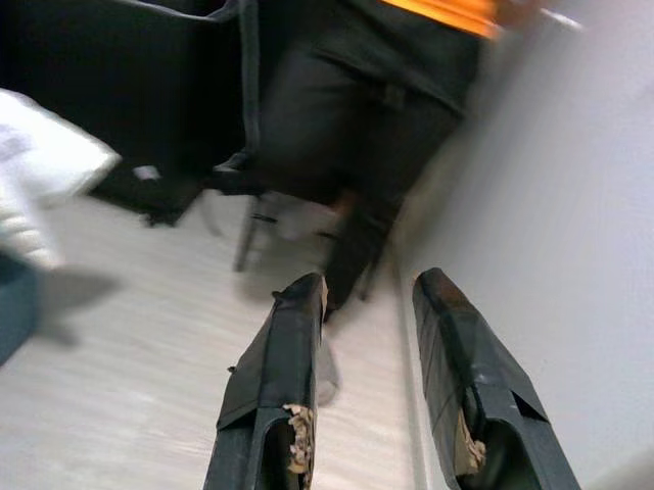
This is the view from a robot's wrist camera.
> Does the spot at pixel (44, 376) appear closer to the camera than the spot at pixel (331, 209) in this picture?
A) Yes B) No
A
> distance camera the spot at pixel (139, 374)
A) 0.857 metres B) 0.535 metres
A
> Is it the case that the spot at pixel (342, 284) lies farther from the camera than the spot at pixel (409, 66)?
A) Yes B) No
A
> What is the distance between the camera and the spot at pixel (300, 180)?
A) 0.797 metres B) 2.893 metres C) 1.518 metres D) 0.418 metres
A
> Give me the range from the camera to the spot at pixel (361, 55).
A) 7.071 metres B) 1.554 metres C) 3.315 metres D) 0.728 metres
D
